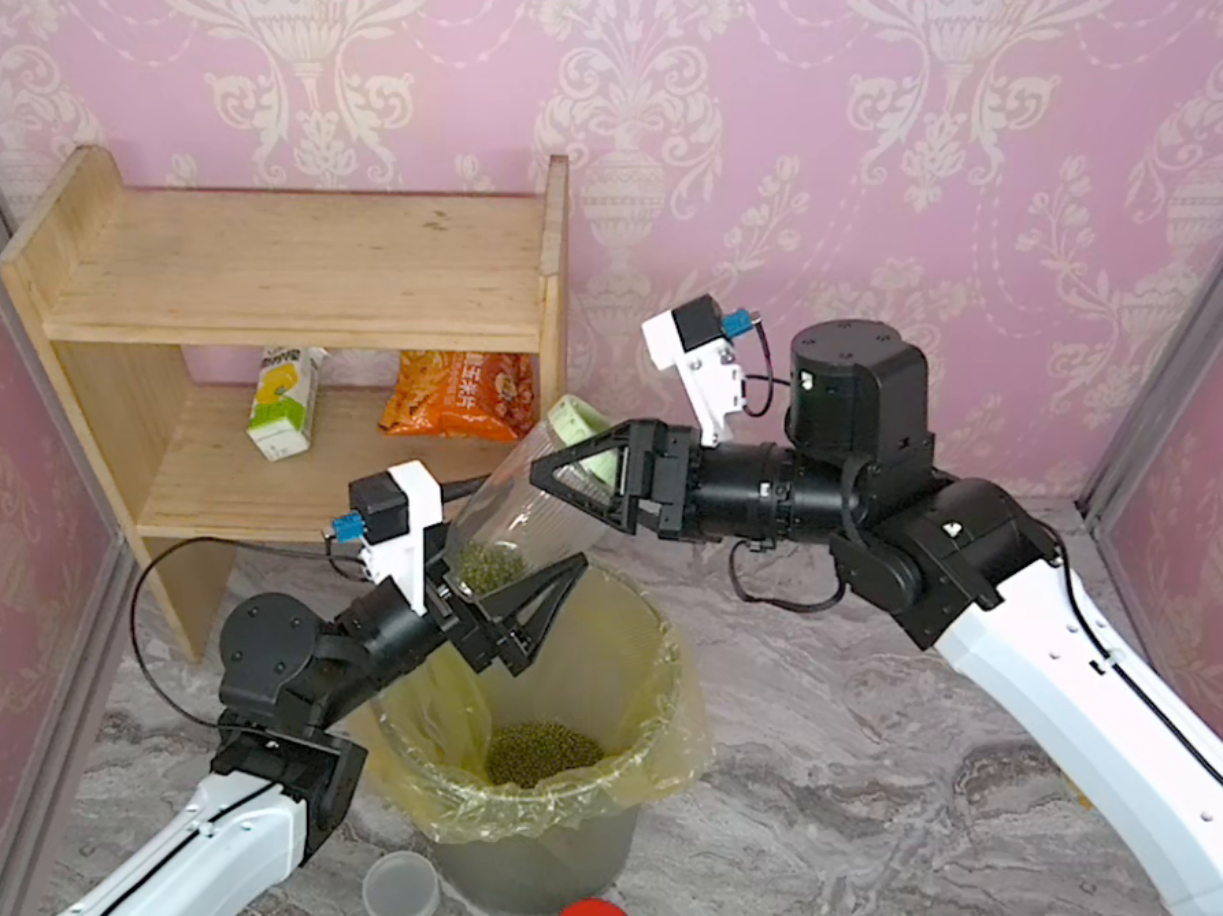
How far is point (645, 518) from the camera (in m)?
0.683
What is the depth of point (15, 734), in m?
1.060
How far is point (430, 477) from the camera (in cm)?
59.5
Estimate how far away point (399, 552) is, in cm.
61.0
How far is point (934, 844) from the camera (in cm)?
95.5
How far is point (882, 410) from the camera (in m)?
0.511
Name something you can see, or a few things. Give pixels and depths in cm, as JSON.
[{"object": "orange snack bag", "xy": [430, 393], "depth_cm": 97.2}, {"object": "green white juice carton", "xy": [286, 379], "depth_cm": 97.1}, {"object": "white lid glass jar", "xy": [401, 890], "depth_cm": 74.2}, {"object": "green mung beans pile", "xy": [518, 755], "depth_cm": 97.2}]
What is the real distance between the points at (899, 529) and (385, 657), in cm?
32.1
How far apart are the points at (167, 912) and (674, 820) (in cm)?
56.2
